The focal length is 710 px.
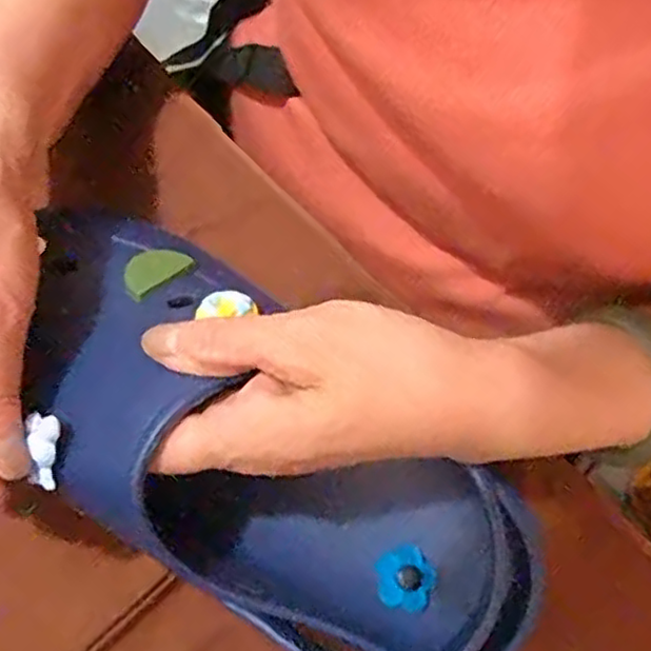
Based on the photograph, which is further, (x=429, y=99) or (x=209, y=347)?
(x=429, y=99)

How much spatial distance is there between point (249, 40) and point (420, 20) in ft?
0.571

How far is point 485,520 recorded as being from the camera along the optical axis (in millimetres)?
296

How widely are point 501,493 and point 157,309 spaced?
0.536 ft

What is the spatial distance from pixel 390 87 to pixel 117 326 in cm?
14.2

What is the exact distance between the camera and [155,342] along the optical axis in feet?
0.799

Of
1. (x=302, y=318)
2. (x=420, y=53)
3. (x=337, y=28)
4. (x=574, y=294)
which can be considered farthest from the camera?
(x=574, y=294)

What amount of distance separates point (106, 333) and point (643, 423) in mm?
209

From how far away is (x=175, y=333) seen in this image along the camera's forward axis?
0.243 m

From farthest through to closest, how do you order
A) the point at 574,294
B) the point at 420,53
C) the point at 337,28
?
the point at 574,294
the point at 337,28
the point at 420,53

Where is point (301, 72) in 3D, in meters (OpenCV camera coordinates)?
(-0.011, -0.119, 0.335)

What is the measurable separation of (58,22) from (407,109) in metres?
0.145

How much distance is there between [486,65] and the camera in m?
0.241

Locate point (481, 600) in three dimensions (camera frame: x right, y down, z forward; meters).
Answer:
(0.062, 0.109, 0.277)

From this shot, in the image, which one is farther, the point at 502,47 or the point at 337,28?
the point at 337,28

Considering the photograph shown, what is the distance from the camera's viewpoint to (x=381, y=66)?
277mm

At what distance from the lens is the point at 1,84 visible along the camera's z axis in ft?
0.842

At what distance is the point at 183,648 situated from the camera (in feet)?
1.020

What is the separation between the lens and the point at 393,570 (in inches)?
11.49

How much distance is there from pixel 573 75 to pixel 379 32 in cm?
7.8

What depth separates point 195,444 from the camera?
22.8cm

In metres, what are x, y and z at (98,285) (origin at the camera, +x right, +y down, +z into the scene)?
(-0.092, -0.016, 0.290)

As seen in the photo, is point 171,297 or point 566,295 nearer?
point 171,297
